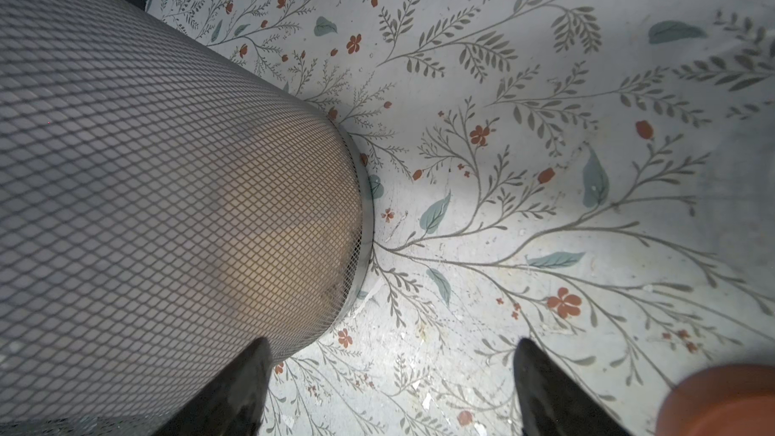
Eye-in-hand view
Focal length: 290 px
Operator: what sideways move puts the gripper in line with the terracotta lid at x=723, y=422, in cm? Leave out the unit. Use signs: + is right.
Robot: +13.1
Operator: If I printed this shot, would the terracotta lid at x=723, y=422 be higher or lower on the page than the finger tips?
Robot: lower
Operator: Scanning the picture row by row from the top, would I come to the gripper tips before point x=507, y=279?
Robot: no
